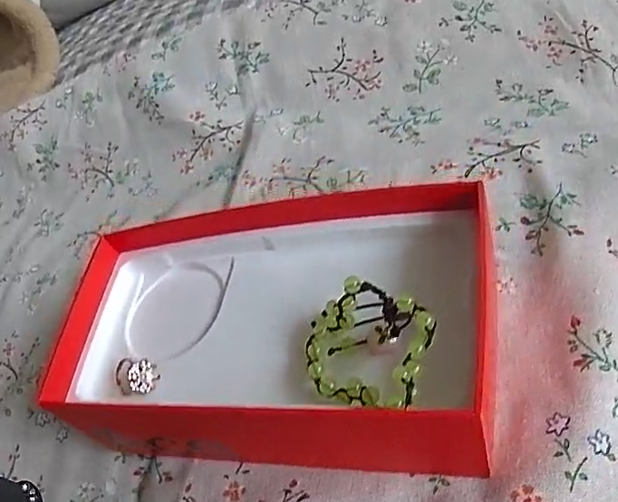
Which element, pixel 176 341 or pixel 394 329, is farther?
pixel 176 341

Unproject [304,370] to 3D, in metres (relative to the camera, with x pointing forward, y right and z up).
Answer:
(0.197, -0.002, -0.043)

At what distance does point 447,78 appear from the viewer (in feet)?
1.174

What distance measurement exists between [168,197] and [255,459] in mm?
224

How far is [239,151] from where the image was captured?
1.263ft

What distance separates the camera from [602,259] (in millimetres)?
219

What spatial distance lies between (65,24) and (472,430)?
2.614ft

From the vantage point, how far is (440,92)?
1.160ft

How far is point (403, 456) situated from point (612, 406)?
8.2cm

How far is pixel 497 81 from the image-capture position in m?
0.343

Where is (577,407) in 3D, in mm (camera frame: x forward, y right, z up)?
(181, 99, -51)

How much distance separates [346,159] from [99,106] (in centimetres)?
25.3

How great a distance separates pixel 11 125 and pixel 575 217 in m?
0.482

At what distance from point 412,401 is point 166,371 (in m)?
0.105

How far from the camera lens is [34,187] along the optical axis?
0.481 m

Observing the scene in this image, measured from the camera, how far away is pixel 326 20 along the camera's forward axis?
0.400 meters

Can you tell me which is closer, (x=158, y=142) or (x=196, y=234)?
(x=196, y=234)

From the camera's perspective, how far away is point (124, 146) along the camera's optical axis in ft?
1.453

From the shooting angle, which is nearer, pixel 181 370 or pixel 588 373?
pixel 588 373

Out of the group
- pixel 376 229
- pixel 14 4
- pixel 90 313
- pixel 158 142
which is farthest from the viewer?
pixel 14 4

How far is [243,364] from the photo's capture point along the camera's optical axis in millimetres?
209

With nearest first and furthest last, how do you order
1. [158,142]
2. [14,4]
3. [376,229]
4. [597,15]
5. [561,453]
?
[561,453] → [376,229] → [597,15] → [158,142] → [14,4]

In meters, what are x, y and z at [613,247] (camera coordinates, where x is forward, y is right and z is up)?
(0.222, 0.133, 0.009)
